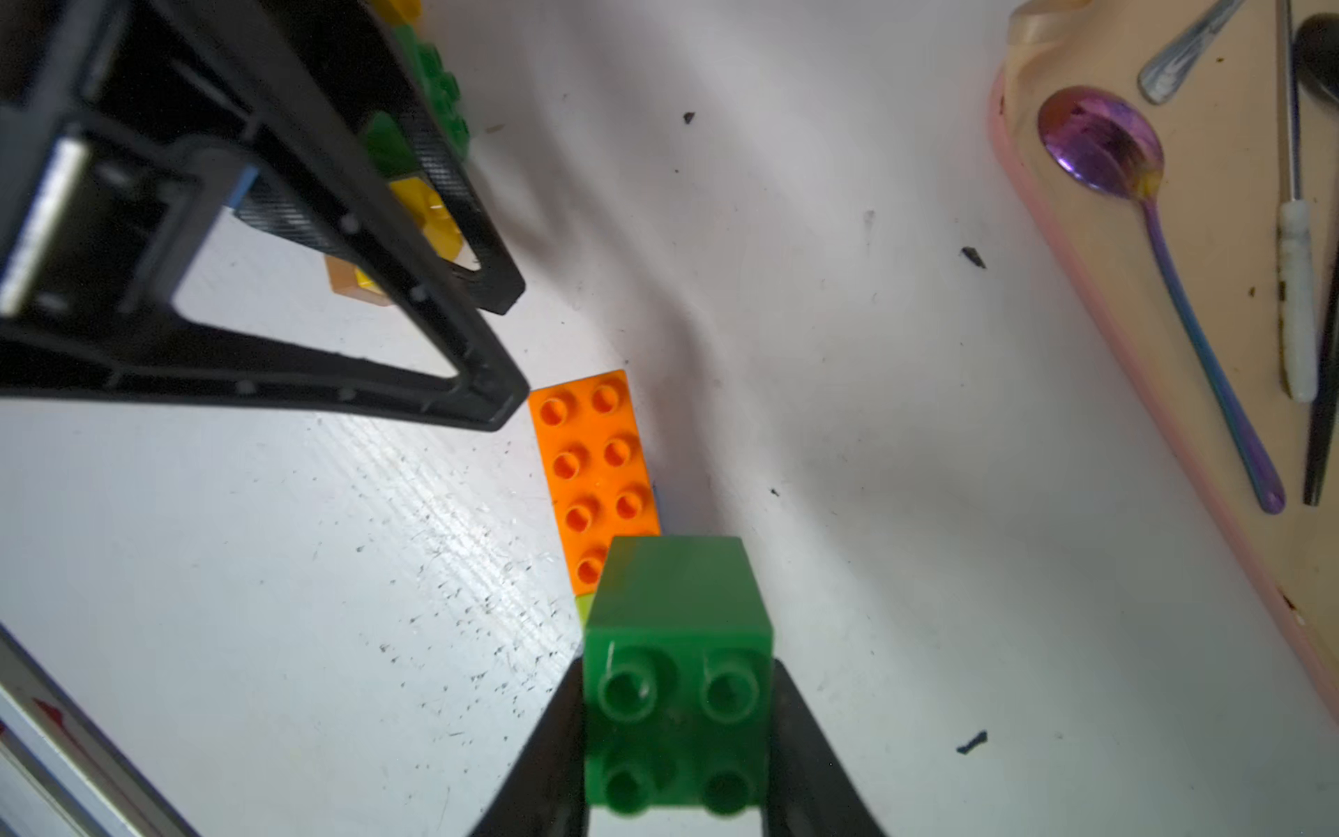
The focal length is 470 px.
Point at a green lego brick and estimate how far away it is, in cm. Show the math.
Location: (676, 672)
Edge pixels: (583, 675), (771, 675)
Apparent size = 771 - 583 = 188 px
True size: about 3.0 cm
Distance = focal length * true size / apparent size = 470 * 3.0 / 188 = 7.5 cm
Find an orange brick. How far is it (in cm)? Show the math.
Location: (588, 437)
Edge pixels: (550, 494), (646, 472)
Apparent size = sqrt((646 - 550)^2 + (494 - 472)^2) = 98 px
True size: about 3.1 cm
Distance = focal length * true size / apparent size = 470 * 3.1 / 98 = 14.9 cm
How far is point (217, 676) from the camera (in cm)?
20.5
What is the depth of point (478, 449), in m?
0.204
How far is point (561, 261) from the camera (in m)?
0.200
